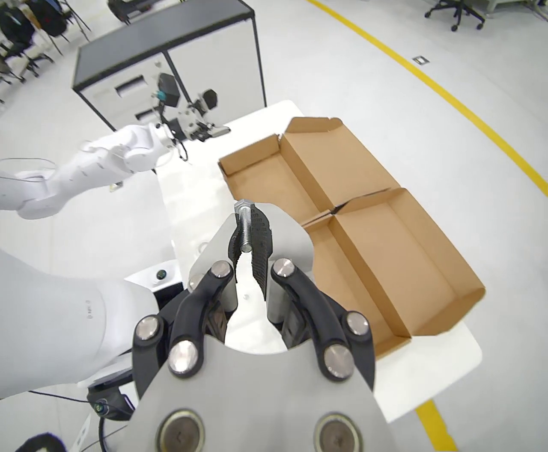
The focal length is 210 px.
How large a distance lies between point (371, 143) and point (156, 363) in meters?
1.840

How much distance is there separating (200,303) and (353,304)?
0.518 meters

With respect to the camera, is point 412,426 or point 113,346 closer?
point 113,346

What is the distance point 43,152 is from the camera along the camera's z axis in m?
2.005

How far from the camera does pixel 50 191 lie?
0.487m

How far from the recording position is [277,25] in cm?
245.3

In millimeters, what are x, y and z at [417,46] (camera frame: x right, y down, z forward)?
(1604, -1802, 1956)

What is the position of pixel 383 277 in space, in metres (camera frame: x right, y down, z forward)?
(0.270, 0.135, 0.457)

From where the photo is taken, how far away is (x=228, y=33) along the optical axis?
0.762 metres

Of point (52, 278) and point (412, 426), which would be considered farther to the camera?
point (412, 426)

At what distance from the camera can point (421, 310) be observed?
0.434 m

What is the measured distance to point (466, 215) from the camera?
1.236 meters

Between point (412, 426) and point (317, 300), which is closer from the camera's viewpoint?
point (317, 300)

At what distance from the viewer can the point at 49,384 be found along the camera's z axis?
1.123 ft

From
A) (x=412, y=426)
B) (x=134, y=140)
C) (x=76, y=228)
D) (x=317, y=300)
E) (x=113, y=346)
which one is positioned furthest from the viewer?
(x=76, y=228)

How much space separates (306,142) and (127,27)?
94.3 centimetres

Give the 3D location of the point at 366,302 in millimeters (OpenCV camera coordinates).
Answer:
(249, 208, 491)

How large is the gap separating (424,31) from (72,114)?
4.056m

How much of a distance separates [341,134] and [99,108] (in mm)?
948

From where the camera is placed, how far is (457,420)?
873 mm

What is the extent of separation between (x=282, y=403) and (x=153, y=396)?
0.033m

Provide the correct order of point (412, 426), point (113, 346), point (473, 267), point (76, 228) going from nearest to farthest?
point (113, 346) → point (412, 426) → point (473, 267) → point (76, 228)

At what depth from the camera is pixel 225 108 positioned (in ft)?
3.342
